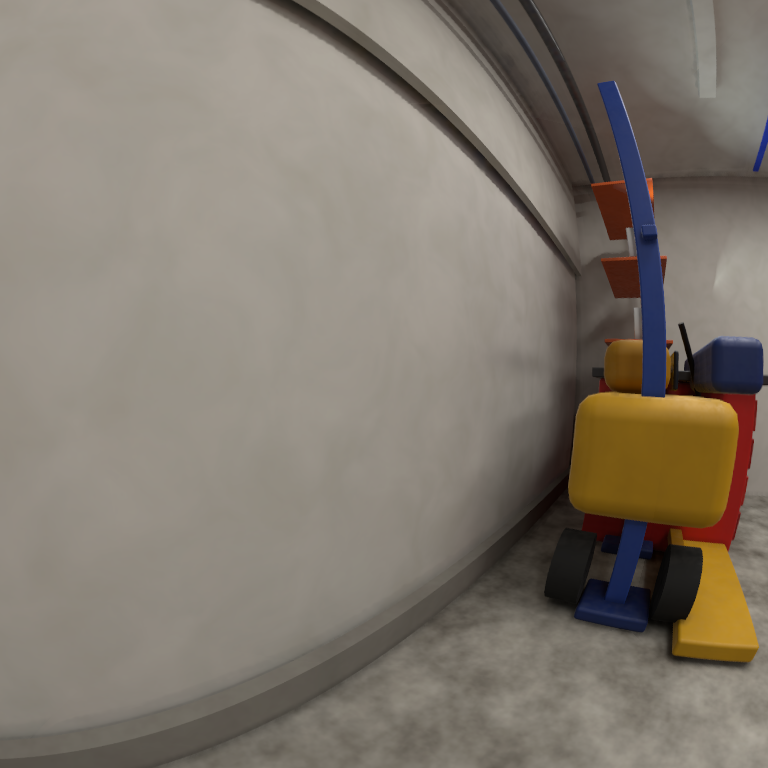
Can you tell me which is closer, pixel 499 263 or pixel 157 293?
pixel 157 293

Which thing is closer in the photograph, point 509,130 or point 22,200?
point 22,200

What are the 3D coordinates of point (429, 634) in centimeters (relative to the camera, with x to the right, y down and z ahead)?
(21.1, 116.0, 136.9)

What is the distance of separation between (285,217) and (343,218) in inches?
9.54

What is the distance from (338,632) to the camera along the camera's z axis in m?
1.190

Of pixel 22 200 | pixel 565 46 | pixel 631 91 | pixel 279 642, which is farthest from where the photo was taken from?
pixel 631 91

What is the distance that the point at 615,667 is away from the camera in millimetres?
948

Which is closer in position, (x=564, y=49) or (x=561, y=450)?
(x=564, y=49)

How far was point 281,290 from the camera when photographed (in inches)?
38.42

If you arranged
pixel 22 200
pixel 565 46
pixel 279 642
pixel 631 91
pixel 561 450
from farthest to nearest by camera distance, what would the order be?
1. pixel 561 450
2. pixel 631 91
3. pixel 565 46
4. pixel 279 642
5. pixel 22 200

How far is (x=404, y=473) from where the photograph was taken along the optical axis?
4.772 ft

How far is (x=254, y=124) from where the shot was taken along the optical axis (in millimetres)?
831

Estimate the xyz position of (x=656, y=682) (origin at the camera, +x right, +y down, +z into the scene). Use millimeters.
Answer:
(1105, 1210, 776)

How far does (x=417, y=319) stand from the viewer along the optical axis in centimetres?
147.3

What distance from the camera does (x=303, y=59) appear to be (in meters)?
0.910

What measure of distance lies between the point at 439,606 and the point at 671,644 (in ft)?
3.997

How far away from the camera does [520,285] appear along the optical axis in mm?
2429

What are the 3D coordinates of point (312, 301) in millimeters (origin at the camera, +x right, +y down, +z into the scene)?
(-219, -253, 1063)

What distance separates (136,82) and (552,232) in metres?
3.284

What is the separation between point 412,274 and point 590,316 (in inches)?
143.04

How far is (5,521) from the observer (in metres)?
0.416

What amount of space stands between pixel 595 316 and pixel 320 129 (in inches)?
163.43

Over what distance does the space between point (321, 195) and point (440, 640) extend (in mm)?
1861
